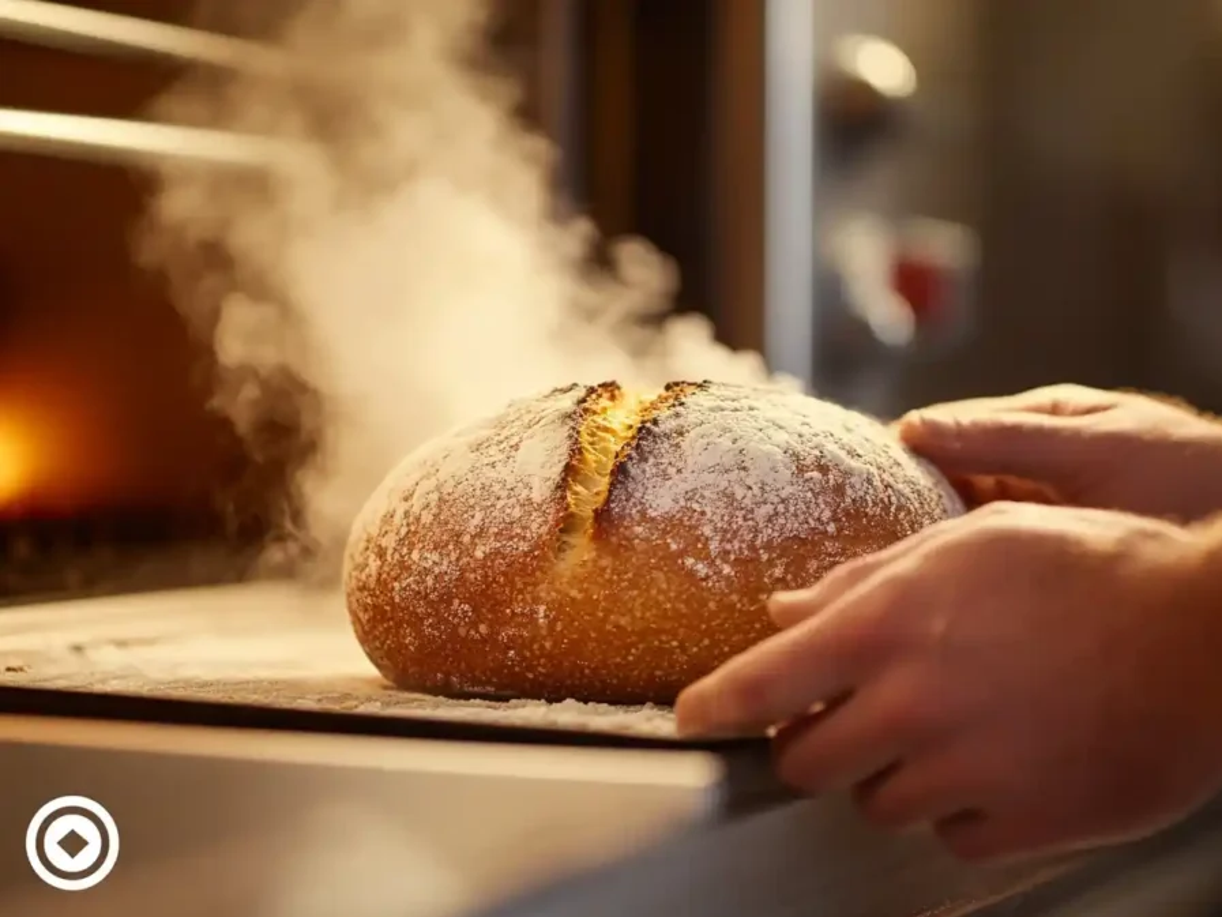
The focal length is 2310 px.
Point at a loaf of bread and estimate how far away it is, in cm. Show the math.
Location: (617, 537)
Edge pixels: (349, 600), (927, 466)
Size in pixels = √((927 - 349)² + (600 - 466)²) = 593 px
Actual size ≈ 20.5 cm
Depth = focal length · actual size / size in pixels = 2310 · 20.5 / 593 = 79.9 cm
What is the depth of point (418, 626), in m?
0.801
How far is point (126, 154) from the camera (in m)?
1.032
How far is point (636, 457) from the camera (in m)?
0.801
